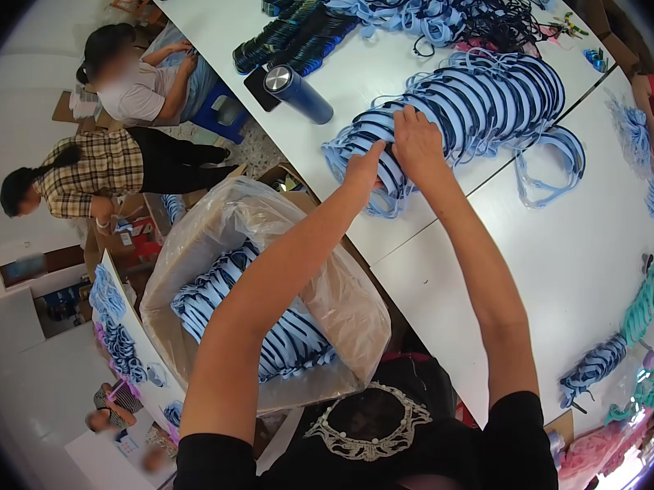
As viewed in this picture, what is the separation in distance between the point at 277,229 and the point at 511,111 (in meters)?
0.501

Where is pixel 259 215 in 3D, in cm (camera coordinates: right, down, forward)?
(-9.6, -4.2, 35.2)

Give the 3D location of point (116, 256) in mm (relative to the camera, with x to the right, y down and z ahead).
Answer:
(-1696, 82, 1507)

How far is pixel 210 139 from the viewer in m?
1.648

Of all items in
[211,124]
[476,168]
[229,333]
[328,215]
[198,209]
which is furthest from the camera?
[211,124]

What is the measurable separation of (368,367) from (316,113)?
0.538m

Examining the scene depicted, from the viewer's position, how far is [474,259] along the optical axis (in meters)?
0.305

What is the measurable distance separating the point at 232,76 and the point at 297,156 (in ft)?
1.295

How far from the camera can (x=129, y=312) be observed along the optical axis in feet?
3.722

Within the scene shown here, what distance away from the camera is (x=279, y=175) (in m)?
0.758

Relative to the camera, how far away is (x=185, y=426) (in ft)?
0.529

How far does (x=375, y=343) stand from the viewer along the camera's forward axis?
1.334 feet

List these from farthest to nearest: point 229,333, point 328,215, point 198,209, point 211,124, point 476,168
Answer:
1. point 211,124
2. point 476,168
3. point 198,209
4. point 328,215
5. point 229,333

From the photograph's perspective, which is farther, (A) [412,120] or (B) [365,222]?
(B) [365,222]

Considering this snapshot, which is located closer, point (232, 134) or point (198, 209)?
point (198, 209)

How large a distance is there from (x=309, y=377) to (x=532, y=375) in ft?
1.458

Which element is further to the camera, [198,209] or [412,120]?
[198,209]

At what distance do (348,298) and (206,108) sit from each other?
1379 mm

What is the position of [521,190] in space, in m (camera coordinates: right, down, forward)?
(0.456, -0.130, 0.454)

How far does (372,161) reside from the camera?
0.394 m

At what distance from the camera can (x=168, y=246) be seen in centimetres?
46.3

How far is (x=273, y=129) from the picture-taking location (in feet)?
2.068

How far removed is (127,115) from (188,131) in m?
1.119
